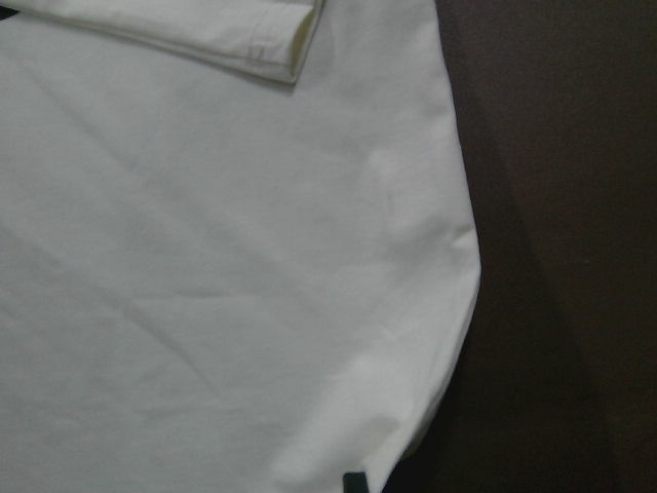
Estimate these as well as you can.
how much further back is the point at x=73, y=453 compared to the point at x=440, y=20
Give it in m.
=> Approximately 0.032 meters.
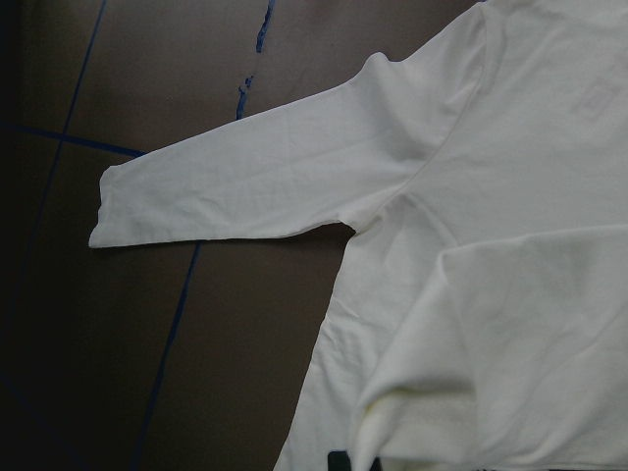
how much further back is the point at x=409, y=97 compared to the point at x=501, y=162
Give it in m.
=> Approximately 0.054 meters.
